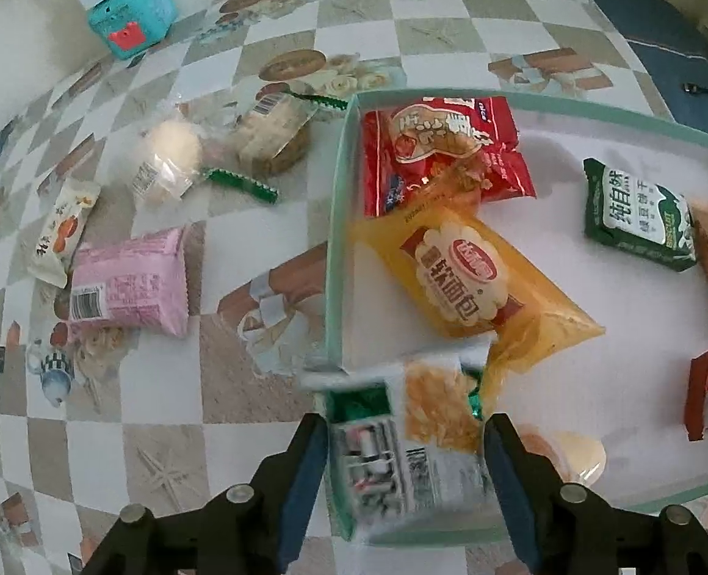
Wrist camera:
For the blurred green cracker packet at column 411, row 444 versus the tray at column 337, row 250, closer to the camera is the blurred green cracker packet.
Seen from the camera, point column 547, row 125 lies at a depth of 20.0 centimetres.
Judging by eye, point column 317, row 55 is 25.6 centimetres from the camera.
The blurred green cracker packet at column 411, row 444 lies at a distance from the tray at column 337, row 250 of about 9.3 centimetres.
Point column 317, row 55 and point column 441, row 132 sit about 15.9 centimetres from each other.
Checking point column 361, row 254 against point column 401, row 16, the farther from the camera turns out to be point column 401, row 16.
Straight-line distance, point column 401, row 16 to point column 361, row 254: 23.0 centimetres.
